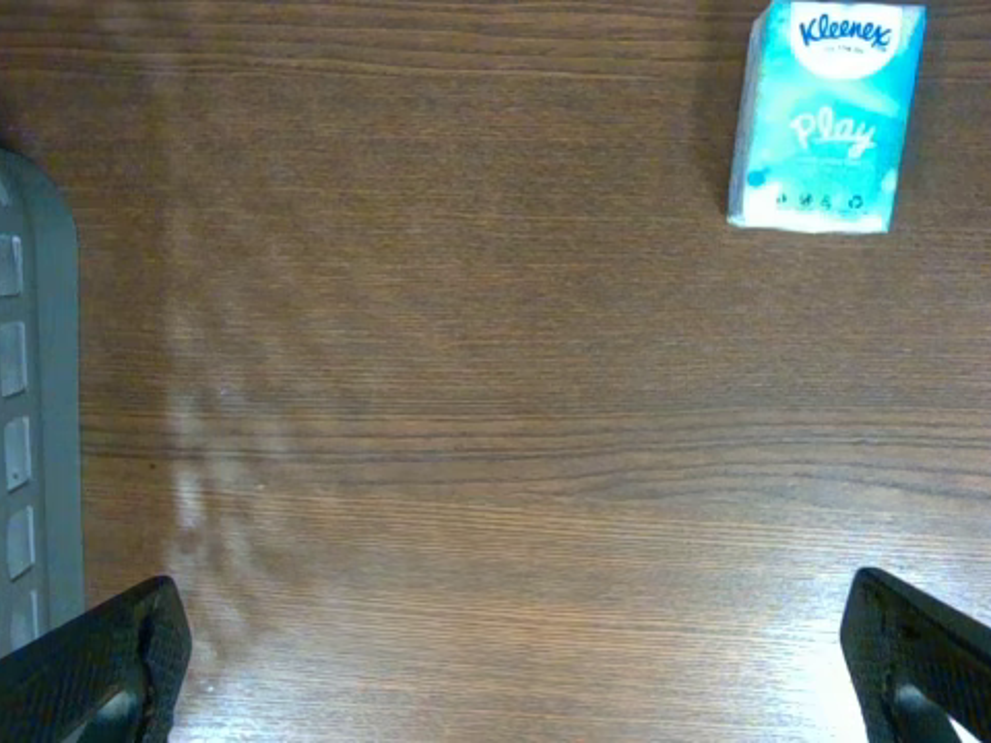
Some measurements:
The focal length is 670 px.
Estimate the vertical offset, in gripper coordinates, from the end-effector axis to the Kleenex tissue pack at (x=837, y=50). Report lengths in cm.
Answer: Move 7.1 centimeters up.
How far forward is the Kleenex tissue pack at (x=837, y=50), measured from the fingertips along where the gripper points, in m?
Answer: Approximately 0.180 meters.
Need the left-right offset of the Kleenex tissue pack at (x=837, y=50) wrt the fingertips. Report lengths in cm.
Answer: 10.8 centimeters to the right, roughly.
